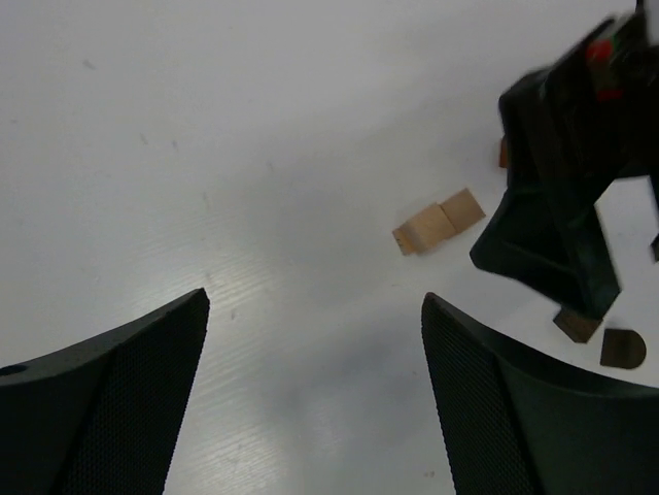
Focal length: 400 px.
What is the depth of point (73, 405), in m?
0.07
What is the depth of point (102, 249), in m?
0.34
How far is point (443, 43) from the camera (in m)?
0.41
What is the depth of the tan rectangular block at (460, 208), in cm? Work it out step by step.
Actual span ≈ 2.8 cm
Endpoints: (453, 196), (472, 225)
Span in the image = sqrt((472 - 453)^2 + (225 - 196)^2) = 35 px
Depth = focal length * actual span / span in the image = 400 * 2.8 / 35 = 32.0 cm
